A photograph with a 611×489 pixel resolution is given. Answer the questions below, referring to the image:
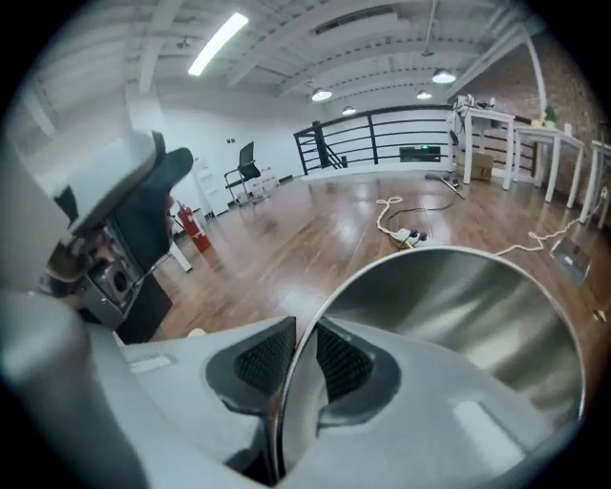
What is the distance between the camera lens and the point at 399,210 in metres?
0.816

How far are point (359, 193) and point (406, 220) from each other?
2.200ft

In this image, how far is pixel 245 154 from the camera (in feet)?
6.668

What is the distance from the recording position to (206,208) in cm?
222.3

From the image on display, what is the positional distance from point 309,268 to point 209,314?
1.530 feet

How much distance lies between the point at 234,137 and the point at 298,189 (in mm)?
2082

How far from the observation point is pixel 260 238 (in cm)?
97.2

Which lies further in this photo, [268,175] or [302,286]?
[268,175]

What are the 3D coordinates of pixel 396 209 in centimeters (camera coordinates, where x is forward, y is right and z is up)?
(83.2, 56.2, 21.1)

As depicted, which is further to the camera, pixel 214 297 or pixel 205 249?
pixel 205 249

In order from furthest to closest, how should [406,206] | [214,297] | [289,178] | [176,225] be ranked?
[289,178] → [176,225] → [406,206] → [214,297]

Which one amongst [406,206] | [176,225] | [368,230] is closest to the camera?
[368,230]

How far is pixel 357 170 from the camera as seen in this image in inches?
90.12

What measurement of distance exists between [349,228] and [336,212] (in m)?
0.285

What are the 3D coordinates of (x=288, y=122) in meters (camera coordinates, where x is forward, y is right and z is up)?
(3.546, -0.610, 3.575)

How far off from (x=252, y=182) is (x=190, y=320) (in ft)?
9.981

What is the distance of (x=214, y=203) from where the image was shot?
2.188 metres

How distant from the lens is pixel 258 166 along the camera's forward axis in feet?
10.259

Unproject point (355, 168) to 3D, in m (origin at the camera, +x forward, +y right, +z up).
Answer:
(2.293, 0.811, 1.293)

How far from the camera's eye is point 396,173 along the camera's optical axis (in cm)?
176.6

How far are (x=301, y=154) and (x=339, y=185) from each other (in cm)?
140.3

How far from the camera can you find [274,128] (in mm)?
3229

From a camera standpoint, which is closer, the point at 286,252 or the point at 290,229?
the point at 286,252
